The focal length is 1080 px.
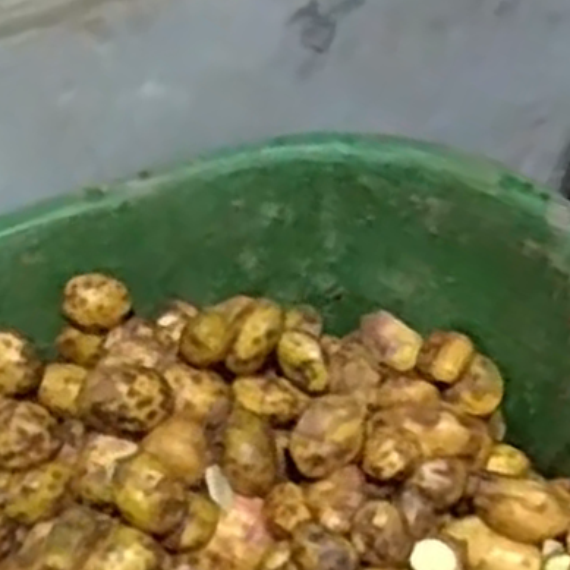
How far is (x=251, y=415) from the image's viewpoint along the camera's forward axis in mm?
877

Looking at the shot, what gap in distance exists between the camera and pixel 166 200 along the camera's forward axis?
88.9 centimetres

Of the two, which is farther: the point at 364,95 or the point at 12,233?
the point at 364,95

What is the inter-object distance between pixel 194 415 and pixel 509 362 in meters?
0.288

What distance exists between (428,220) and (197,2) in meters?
0.263

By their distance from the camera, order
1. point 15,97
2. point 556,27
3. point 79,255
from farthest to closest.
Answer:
1. point 556,27
2. point 79,255
3. point 15,97

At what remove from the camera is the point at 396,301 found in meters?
1.001

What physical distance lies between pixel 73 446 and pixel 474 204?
0.384m

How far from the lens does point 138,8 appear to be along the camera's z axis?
0.808 meters

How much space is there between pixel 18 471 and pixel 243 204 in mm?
287

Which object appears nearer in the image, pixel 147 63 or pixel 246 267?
pixel 147 63

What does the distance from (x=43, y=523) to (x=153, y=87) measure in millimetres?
358

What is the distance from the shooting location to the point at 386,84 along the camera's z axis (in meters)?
0.971

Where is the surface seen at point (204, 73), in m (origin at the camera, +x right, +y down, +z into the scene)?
(-0.066, -0.171, 0.883)

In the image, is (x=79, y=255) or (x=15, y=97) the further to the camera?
(x=79, y=255)

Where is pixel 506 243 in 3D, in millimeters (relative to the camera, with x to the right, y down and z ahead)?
(181, -33, 904)

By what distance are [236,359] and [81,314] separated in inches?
5.27

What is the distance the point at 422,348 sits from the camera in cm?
97.1

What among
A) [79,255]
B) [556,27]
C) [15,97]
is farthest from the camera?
[556,27]

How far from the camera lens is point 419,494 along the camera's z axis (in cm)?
85.8

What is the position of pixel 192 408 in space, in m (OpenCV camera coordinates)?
(-0.074, 0.099, 0.867)

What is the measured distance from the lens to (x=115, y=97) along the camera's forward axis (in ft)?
2.826

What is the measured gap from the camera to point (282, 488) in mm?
837
